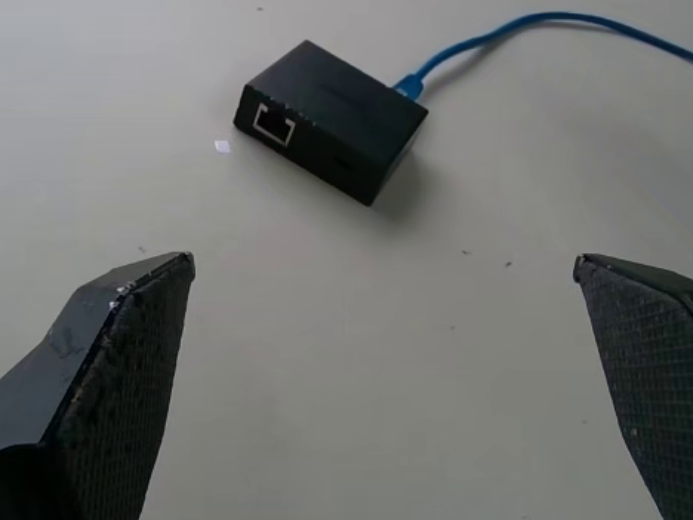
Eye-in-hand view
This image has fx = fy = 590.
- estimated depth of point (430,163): 0.23 meters
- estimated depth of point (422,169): 0.23 meters
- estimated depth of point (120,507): 0.07 meters
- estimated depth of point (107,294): 0.07 meters
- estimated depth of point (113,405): 0.07 meters
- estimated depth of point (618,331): 0.09 meters
